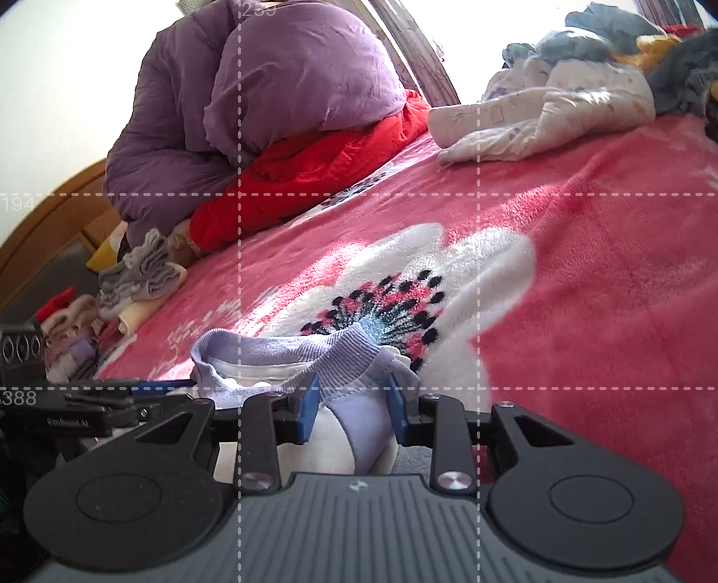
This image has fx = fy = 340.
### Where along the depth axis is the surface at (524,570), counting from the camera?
about 1.2 in

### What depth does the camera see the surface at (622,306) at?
about 4.6 in

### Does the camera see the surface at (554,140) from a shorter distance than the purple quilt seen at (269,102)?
yes

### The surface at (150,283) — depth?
about 21.7 in

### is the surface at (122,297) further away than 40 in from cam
no

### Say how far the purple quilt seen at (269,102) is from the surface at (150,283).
about 16.0 in

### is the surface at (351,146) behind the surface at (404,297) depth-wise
yes

